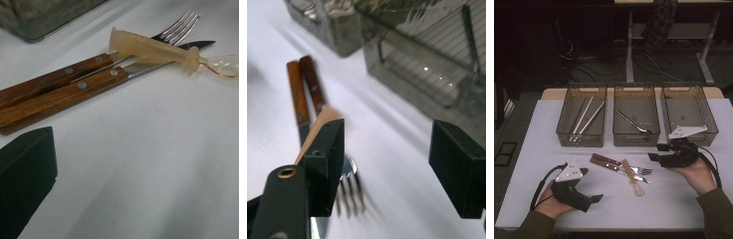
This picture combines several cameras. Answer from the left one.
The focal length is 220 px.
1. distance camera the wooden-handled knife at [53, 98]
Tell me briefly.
The wooden-handled knife at [53, 98] has a depth from the camera of 15.4 cm.
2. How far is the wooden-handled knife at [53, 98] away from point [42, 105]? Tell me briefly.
The wooden-handled knife at [53, 98] and point [42, 105] are 0.9 cm apart.
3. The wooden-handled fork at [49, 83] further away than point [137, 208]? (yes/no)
yes
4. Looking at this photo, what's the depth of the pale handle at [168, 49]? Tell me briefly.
The range from the camera to the pale handle at [168, 49] is 18.2 cm.
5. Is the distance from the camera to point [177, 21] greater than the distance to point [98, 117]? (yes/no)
yes
